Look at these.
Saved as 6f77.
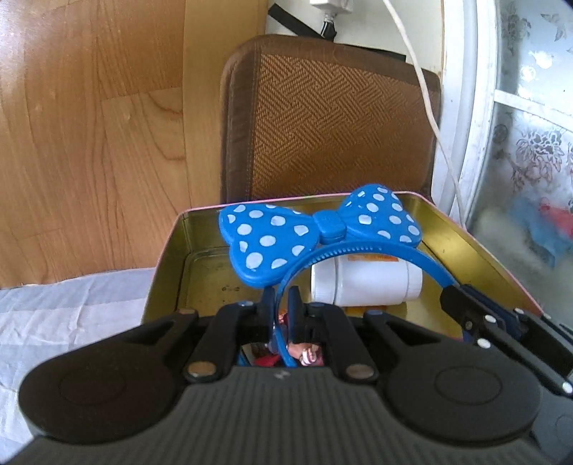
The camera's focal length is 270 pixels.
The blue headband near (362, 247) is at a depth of 16.2 cm.
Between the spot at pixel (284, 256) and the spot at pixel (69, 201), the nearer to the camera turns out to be the spot at pixel (284, 256).
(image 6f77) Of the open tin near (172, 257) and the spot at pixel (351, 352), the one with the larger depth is the open tin near (172, 257).
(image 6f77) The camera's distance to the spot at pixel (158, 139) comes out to 25.6 cm.
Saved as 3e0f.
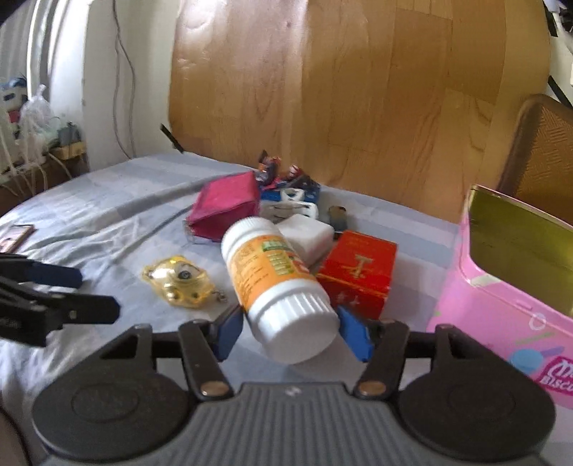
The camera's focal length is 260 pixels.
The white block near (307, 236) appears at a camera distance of 23.6 cm.
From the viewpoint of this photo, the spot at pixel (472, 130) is 32.0 cm away.
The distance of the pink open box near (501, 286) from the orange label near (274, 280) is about 13.1 cm.
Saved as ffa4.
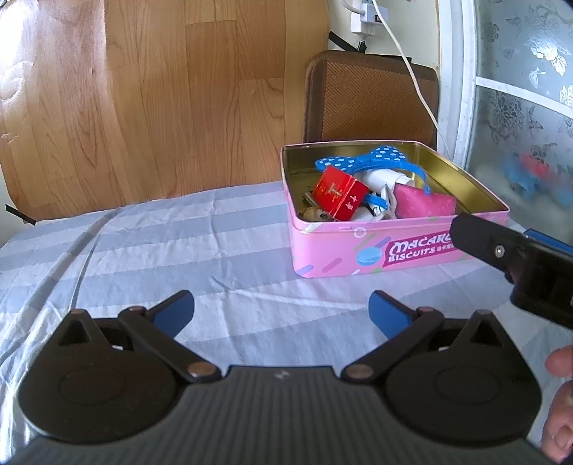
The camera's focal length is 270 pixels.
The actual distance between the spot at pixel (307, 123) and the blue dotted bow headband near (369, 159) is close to 15.8 cm.
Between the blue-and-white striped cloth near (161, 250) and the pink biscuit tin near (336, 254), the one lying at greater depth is the blue-and-white striped cloth.
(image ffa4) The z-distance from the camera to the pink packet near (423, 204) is 33.4 cm.
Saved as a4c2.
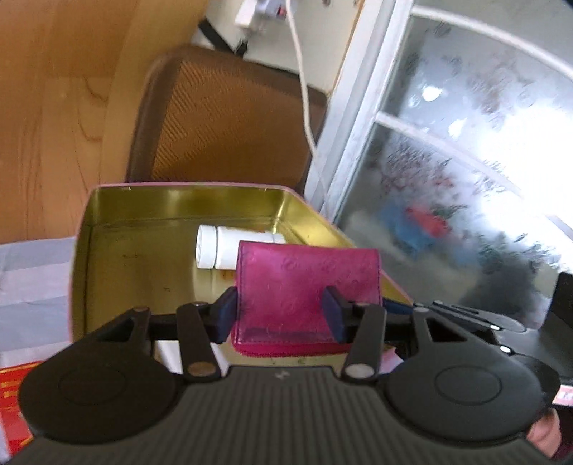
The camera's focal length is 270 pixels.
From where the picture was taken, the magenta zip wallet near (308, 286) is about 13.9 cm away.
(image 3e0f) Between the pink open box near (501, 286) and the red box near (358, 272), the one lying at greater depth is the red box.
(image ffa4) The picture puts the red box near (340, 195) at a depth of 32.0 cm.
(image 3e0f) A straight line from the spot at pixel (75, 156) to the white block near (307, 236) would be 69.9 cm long.
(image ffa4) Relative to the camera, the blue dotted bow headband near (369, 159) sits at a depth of 41.7 cm.
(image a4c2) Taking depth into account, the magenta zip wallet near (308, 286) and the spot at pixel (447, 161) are 43.4 cm apart.
